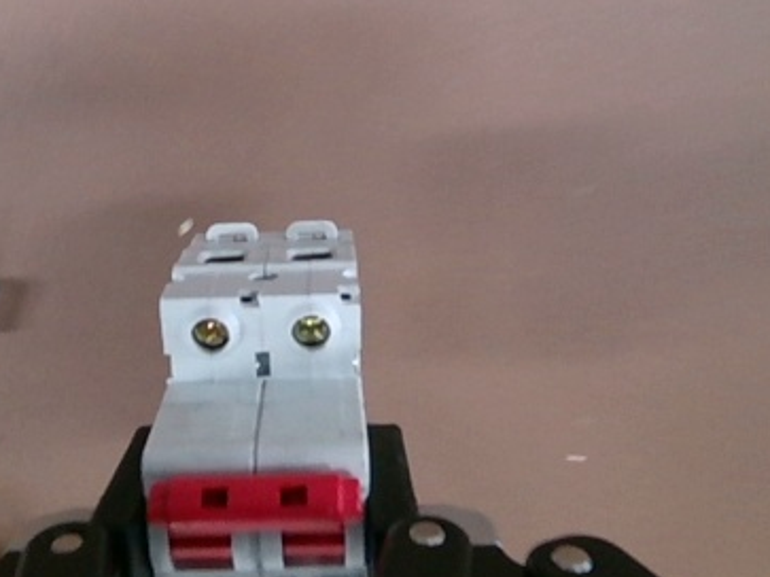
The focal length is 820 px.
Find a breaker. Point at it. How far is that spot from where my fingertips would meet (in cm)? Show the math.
Where the fingertips would meet: pixel (266, 467), depth ≈ 16.4 cm
Breaker: pixel (257, 446), depth ≈ 13.8 cm
Forward = object depth - fingertip depth = 13.8 - 16.4 = -2.6 cm
Right of the fingertips ≈ 0.0 cm
Down from the fingertips ≈ -1.3 cm
Straight-line distance = √(forward² + right² + down²) = √((-2.6)² + 0.0² + (-1.3)²) = 2.9 cm
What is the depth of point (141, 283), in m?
0.283
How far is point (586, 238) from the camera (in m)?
0.269
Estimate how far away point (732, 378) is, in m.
0.278
